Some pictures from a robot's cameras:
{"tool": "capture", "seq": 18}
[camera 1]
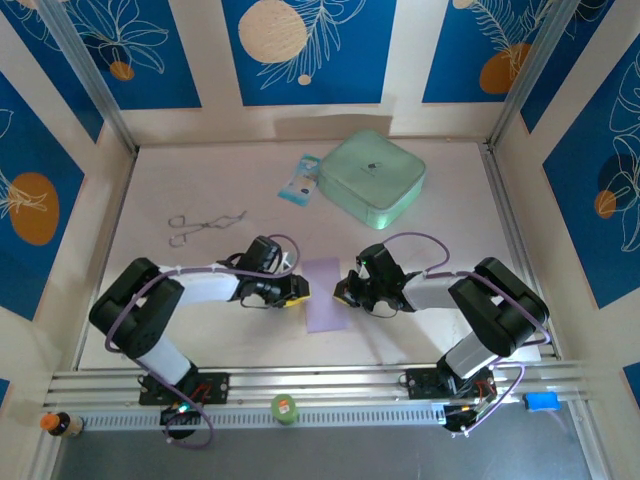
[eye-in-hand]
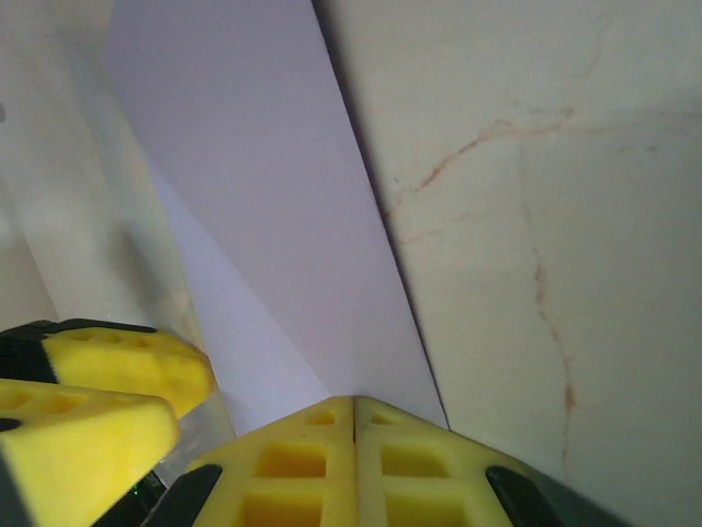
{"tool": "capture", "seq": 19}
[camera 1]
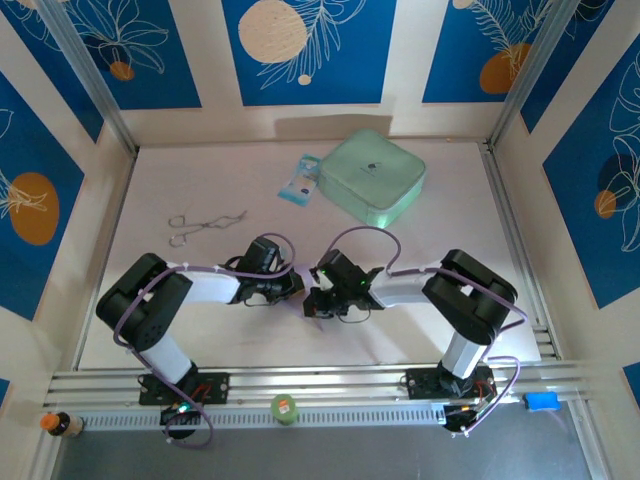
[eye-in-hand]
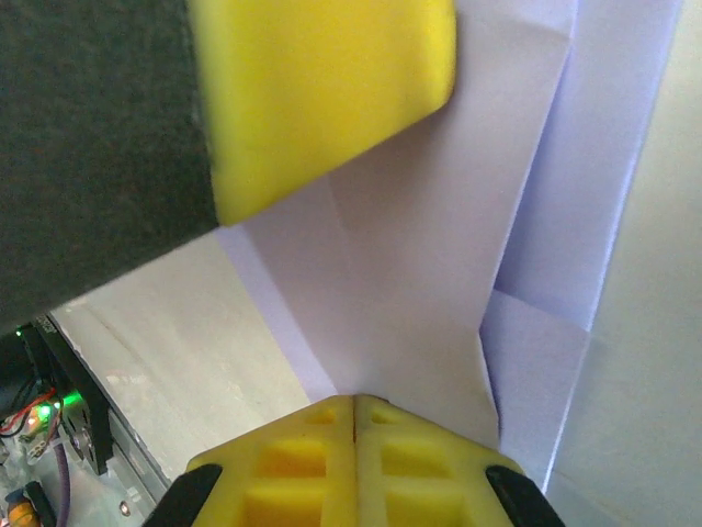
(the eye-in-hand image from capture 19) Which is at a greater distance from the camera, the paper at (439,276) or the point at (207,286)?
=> point at (207,286)
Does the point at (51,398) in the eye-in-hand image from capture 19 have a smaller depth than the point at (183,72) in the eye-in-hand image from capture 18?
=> nope
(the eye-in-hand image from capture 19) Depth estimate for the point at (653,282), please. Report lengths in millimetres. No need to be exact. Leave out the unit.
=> 51
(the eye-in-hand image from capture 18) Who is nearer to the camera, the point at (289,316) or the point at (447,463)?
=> point at (447,463)
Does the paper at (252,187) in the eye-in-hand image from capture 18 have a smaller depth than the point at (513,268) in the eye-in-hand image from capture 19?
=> nope
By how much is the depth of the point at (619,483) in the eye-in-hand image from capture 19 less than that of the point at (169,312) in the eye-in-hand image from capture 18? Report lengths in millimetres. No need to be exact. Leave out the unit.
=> 116
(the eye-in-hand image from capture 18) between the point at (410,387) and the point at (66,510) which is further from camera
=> point at (66,510)
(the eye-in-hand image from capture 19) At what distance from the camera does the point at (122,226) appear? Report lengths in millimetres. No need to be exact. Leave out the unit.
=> 38
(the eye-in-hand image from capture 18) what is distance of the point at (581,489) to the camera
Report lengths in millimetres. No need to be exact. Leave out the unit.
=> 59
